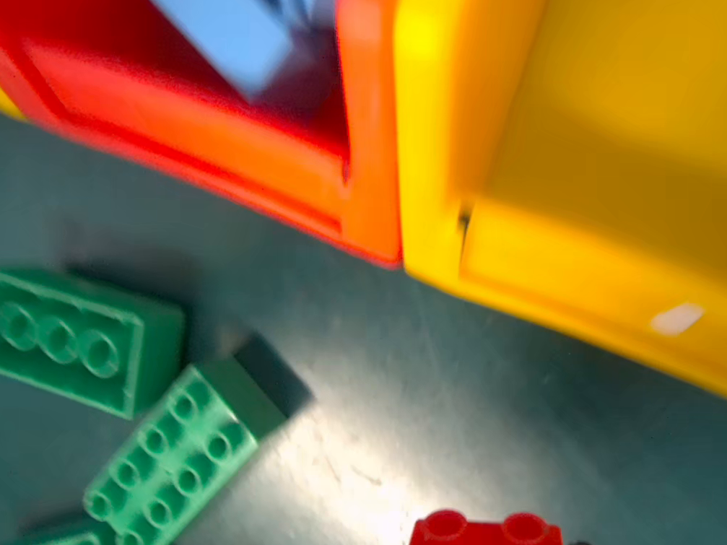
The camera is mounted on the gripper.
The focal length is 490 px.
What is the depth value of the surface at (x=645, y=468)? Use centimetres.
13.7
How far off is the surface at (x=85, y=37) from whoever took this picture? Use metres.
0.157
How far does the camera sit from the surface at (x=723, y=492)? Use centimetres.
12.9
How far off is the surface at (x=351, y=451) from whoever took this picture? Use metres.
0.173
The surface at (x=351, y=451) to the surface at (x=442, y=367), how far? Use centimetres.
4.4
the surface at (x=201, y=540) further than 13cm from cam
yep
